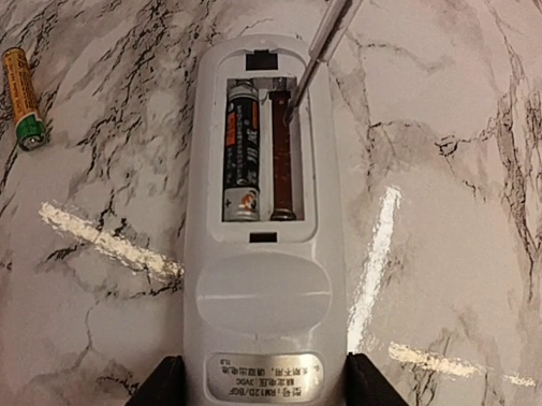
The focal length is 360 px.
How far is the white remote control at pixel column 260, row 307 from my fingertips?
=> 3 cm
